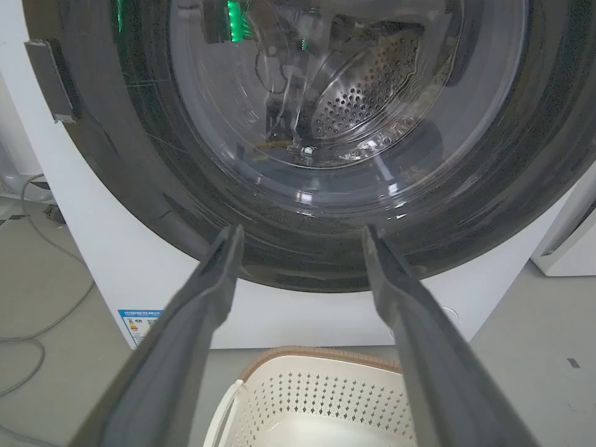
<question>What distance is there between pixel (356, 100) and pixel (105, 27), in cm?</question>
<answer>As the crow flies, pixel (356, 100) to pixel (105, 27) is 23.5 centimetres.</answer>
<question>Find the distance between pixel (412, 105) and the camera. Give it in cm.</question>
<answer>The distance between the lens and pixel (412, 105) is 32.9 centimetres.</answer>
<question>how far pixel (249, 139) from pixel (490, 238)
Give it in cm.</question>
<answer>A straight line from pixel (249, 139) to pixel (490, 238) would be 28.3 centimetres long.</answer>
